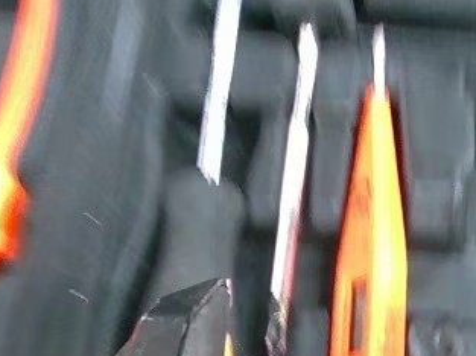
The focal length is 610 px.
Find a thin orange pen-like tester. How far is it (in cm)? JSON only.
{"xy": [364, 343], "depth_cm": 13.2}
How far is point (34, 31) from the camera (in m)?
0.15
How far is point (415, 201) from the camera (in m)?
0.15
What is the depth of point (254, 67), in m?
0.16
